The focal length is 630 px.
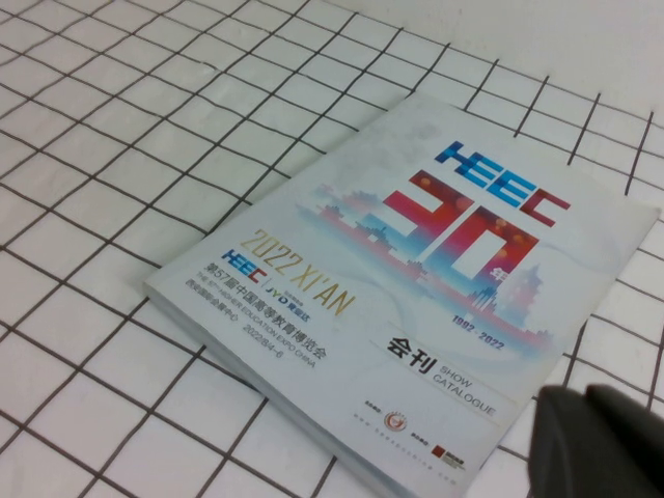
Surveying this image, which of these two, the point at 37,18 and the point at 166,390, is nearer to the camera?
the point at 166,390

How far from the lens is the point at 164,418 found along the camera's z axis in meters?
0.337

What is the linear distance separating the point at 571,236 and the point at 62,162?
0.362 meters

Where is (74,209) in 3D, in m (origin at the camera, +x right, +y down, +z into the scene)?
(-0.170, -0.036, 0.422)

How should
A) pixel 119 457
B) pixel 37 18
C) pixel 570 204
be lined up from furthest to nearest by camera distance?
pixel 37 18 > pixel 570 204 > pixel 119 457

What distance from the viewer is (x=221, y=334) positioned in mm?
354

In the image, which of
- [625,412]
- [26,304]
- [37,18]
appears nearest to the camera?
[625,412]

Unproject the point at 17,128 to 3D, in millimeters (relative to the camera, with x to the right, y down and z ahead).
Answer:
(-230, -99, 467)

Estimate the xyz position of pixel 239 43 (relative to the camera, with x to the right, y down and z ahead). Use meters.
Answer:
(-0.082, -0.199, 0.572)

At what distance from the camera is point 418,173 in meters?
0.463

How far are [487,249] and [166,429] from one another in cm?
23.1

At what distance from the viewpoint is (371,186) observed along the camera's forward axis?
1.470 ft

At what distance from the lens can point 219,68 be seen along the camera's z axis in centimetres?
54.4

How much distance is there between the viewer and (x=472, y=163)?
478mm

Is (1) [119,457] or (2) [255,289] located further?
(2) [255,289]

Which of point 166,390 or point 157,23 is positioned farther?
point 157,23

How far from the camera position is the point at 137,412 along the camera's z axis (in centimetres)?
33.7

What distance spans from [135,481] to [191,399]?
0.050 metres

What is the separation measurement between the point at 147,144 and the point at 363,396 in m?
0.260

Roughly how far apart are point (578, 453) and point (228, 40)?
54.7 cm

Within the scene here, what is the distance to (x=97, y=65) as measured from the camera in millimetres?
527

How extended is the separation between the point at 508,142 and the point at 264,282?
247 millimetres

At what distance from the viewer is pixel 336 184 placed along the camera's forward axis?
44.6 cm
